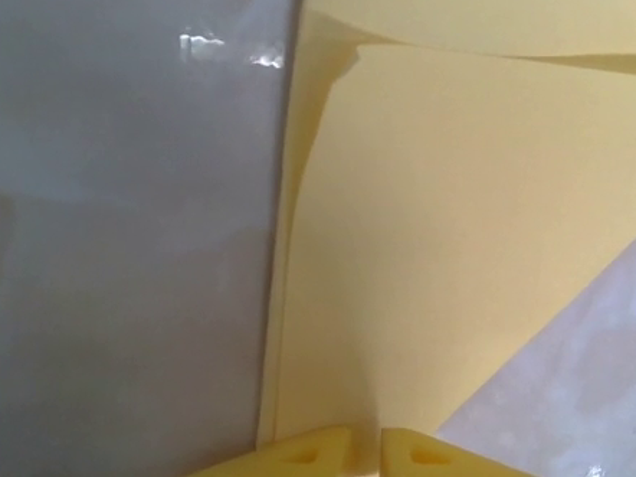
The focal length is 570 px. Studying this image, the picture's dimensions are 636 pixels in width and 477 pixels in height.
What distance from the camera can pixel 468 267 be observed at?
90 mm

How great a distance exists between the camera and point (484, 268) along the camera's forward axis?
9.1cm

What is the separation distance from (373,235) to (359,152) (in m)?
0.01

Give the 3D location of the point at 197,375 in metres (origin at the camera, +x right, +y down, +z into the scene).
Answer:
(-0.016, 0.019, 0.079)

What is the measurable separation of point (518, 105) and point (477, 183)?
13 mm

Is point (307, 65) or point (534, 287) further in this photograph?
point (534, 287)

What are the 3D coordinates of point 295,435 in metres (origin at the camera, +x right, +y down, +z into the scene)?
(-0.003, 0.030, 0.085)

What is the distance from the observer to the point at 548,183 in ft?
0.30

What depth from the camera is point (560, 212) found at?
9.5 centimetres

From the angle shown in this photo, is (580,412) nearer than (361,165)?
No

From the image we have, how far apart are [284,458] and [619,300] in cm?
7.6

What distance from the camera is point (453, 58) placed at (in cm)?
7.6

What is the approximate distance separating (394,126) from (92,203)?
0.127 ft

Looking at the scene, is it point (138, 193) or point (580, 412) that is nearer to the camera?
point (138, 193)

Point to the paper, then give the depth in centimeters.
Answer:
(485, 226), 8.8 centimeters

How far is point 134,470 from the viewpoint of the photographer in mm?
80

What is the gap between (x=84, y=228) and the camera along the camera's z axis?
0.218 ft

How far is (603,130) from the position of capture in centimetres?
9.3
